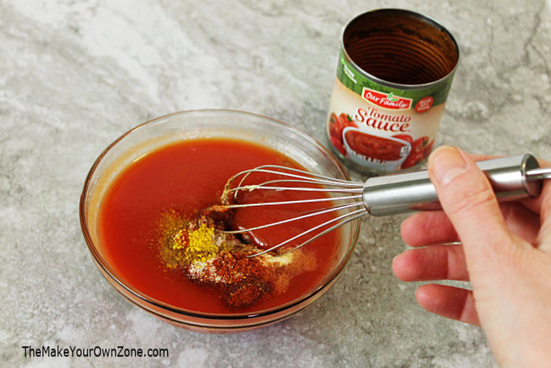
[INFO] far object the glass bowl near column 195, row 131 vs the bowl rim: glass bowl
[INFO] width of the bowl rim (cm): 15
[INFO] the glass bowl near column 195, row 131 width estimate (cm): 18
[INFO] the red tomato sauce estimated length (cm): 14
